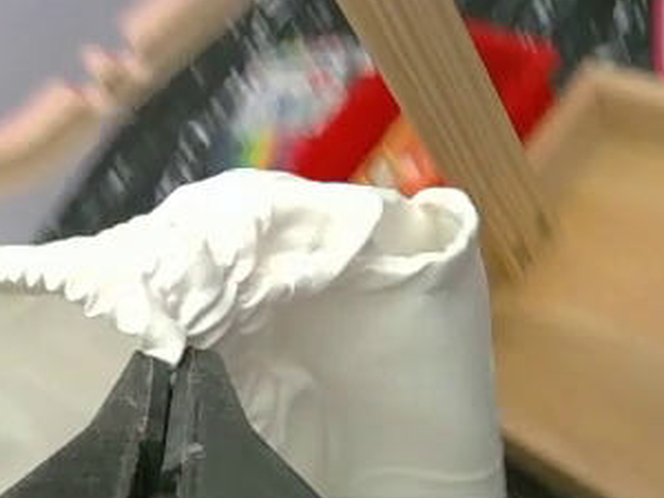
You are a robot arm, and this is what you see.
the surface at (x=202, y=452) distance to camera (inches):
3.8
the surface at (x=454, y=178) vs the surface at (x=142, y=426) nearer camera:
surface at (x=142, y=426)
the surface at (x=616, y=235) depth estimate (inches):
23.8
nearer the camera, the surface at (x=481, y=476) or the surface at (x=547, y=344):
surface at (x=481, y=476)
viewer distance to the surface at (x=658, y=359) (inches):
21.7
distance between the surface at (x=454, y=178) and the surface at (x=616, y=235) (inches):
5.2
range the surface at (x=142, y=426) to the surface at (x=202, y=452) (inches):
0.5
